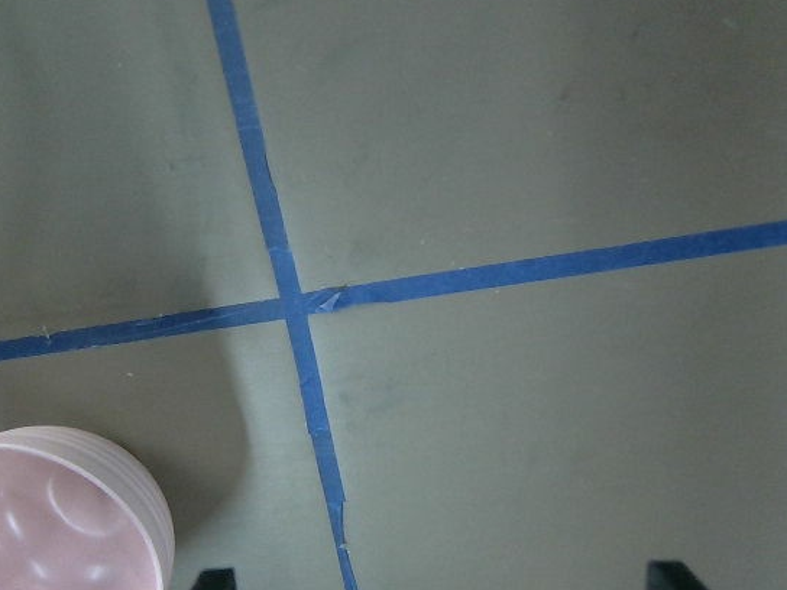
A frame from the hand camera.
Input: Sideways, where's the bowl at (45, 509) compared to the fingertips? A rough figure will do.
Output: 8 inches to the left
Input: If we only count the gripper's forward direction, how far is the bowl from the fingertips? A rough figure will do.
Output: approx. 7 inches
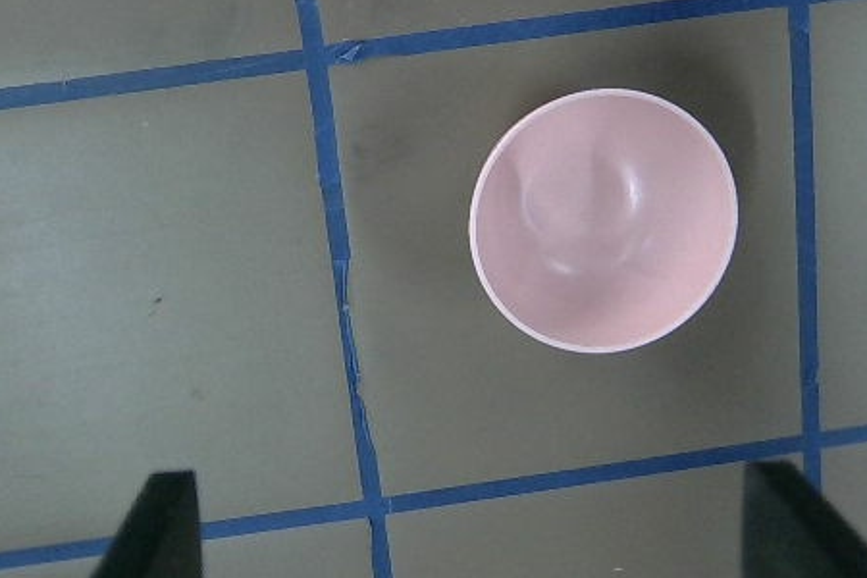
Input: Sideways, where's the bowl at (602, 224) compared to the fingertips? A rough figure will do.
Output: 3 inches to the right
Input: If we only count the gripper's forward direction, how far is the bowl from the fingertips? A rough figure will do.
Output: approx. 11 inches
